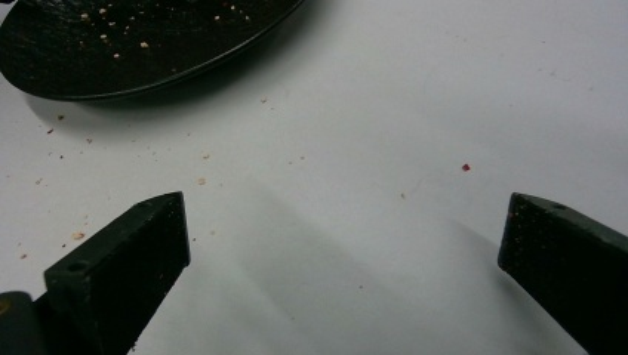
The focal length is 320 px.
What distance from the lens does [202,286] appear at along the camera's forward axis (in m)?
0.114

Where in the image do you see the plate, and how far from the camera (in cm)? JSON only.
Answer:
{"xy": [111, 45], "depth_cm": 19.0}

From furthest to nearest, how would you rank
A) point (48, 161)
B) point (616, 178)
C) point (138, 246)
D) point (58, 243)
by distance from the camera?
1. point (48, 161)
2. point (58, 243)
3. point (616, 178)
4. point (138, 246)

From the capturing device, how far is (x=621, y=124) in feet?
0.396

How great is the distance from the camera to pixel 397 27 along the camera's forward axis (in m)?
0.172

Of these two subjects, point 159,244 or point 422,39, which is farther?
point 422,39

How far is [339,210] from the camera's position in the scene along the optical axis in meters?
0.121

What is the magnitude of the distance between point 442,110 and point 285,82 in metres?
0.077

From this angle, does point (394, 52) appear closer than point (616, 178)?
No

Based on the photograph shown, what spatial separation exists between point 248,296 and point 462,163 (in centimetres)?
9.3

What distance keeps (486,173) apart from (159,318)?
12.8 centimetres

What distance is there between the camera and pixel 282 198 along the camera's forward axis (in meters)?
0.128

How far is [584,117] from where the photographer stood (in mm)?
125

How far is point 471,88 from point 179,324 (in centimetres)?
15.0

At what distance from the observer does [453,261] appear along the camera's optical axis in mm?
105

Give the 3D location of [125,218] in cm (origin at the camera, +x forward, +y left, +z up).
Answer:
(7.3, 4.3, -0.9)

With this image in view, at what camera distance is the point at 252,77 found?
0.169m

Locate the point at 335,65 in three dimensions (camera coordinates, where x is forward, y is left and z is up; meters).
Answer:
(0.164, -0.011, 0.057)
